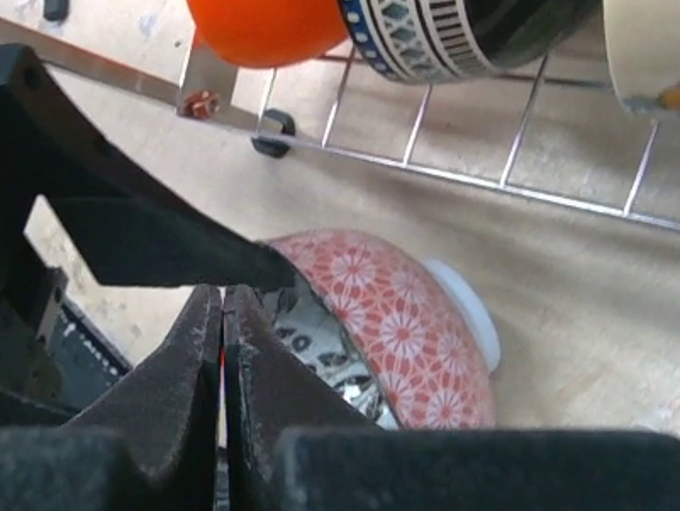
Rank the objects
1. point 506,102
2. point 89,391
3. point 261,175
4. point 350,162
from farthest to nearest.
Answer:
point 89,391 > point 261,175 > point 350,162 > point 506,102

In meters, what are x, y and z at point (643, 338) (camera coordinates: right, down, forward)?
(0.100, 0.027, 0.263)

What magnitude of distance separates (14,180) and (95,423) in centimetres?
16.0

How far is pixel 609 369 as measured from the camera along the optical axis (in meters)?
0.27

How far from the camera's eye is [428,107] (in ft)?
1.05

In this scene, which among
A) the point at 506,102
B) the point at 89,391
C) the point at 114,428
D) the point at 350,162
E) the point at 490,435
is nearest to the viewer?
the point at 490,435

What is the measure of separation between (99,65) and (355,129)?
122 mm

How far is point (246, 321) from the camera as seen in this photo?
0.12 m

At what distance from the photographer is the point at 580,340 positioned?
276 mm

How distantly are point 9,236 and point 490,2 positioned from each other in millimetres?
151

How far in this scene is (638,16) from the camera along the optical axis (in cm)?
15.1

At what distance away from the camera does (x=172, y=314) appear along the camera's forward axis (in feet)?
1.32

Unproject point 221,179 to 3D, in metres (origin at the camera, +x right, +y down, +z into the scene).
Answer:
(-0.064, -0.041, 0.390)

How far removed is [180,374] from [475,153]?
23.0 cm

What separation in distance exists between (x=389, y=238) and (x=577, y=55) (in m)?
0.10

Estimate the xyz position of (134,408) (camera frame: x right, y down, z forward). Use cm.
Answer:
(-2.4, 1.8, 8.3)

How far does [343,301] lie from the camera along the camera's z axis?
0.22 m

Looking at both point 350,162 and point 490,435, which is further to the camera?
point 350,162

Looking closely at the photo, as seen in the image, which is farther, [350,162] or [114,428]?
[350,162]

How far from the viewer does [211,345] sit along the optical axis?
10.7 cm

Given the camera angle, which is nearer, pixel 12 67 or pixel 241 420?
pixel 241 420

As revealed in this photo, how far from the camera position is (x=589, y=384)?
10.72 inches

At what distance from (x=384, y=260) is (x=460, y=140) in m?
0.09
